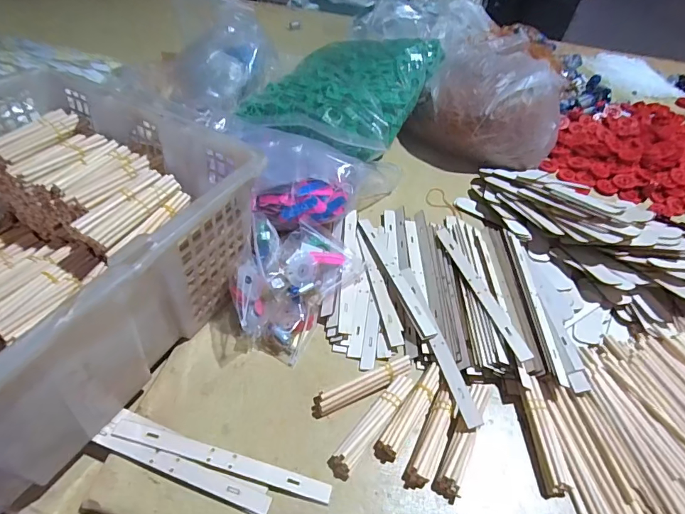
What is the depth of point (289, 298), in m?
0.443
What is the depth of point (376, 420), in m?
0.385
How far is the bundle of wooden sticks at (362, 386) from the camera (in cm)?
42.0
